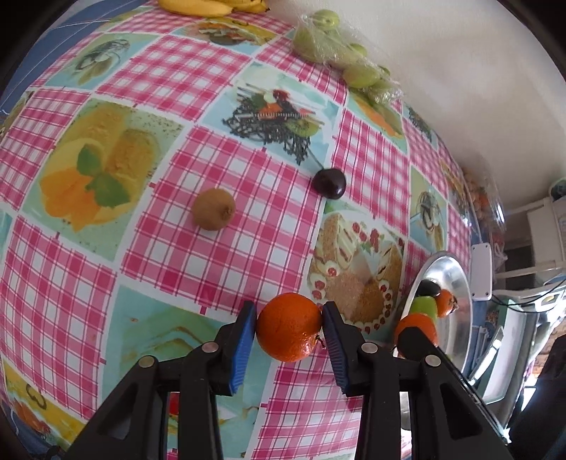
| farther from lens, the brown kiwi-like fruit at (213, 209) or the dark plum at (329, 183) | The dark plum |
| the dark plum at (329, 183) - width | 28 mm |
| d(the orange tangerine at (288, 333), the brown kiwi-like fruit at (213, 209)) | 78 mm |
